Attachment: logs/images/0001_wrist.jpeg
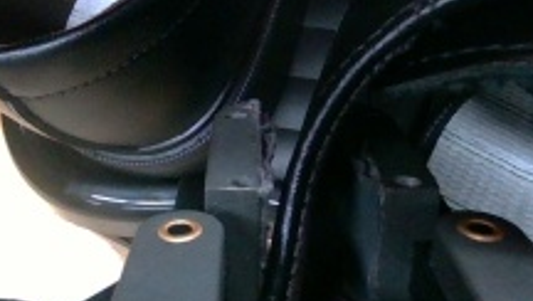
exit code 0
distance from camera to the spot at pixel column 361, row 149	8.7 centimetres.
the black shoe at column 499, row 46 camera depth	7.1 centimetres.
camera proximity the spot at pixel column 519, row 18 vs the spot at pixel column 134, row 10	The spot at pixel column 519, row 18.
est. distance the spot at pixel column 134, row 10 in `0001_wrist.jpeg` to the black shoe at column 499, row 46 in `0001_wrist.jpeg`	6.8 centimetres.
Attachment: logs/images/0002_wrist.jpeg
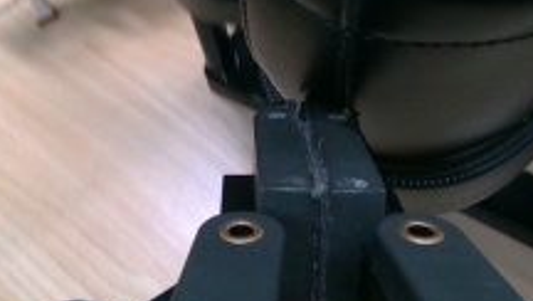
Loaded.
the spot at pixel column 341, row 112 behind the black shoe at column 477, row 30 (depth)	3.1 centimetres.
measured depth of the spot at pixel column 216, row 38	28.4 centimetres.
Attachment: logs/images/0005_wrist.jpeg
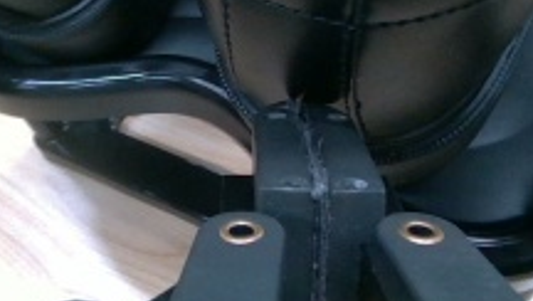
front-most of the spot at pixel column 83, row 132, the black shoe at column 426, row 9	The black shoe at column 426, row 9.
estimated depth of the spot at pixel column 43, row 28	18.4 centimetres.
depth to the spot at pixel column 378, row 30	8.8 centimetres.
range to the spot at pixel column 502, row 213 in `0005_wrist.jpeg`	16.0 centimetres.
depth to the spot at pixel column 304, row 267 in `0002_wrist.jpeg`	8.5 centimetres.
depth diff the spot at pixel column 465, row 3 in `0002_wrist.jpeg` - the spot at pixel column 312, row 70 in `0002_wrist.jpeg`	-3.2 centimetres.
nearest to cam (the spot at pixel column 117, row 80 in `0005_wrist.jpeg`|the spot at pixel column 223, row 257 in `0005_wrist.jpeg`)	The spot at pixel column 223, row 257 in `0005_wrist.jpeg`.
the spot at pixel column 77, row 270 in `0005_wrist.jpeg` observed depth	27.9 centimetres.
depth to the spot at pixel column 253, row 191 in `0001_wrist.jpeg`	8.0 centimetres.
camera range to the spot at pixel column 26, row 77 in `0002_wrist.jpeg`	35.2 centimetres.
